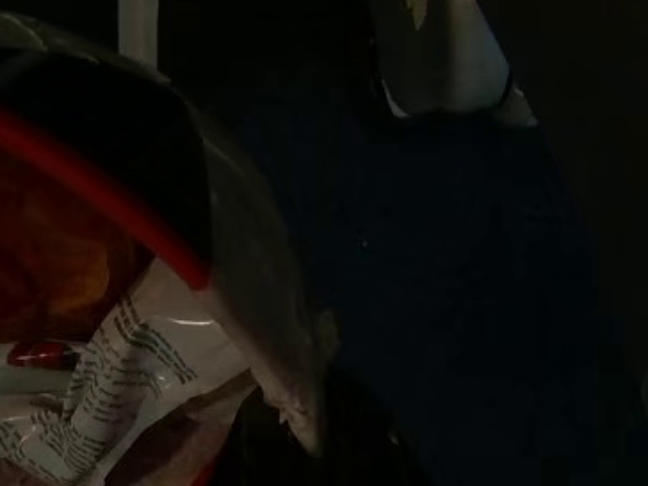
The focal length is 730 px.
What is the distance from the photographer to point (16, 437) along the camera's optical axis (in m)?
0.130

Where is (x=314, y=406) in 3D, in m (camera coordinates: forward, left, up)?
(0.079, 0.001, -0.018)

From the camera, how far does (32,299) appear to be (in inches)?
5.06

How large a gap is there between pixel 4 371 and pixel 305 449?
78 mm

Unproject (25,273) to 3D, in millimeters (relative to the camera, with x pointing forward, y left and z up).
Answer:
(128, 54, -5)

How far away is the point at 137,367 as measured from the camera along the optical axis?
11.9cm

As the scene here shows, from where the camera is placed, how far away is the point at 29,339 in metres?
0.131

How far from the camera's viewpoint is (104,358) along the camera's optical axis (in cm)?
11.9

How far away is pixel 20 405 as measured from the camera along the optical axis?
0.129 meters

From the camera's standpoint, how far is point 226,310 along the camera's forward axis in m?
0.072

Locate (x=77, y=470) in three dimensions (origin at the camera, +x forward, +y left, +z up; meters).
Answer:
(0.130, 0.046, -0.043)

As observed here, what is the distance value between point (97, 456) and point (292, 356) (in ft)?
0.225

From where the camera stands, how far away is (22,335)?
0.130m

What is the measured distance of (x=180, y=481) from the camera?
0.451 ft
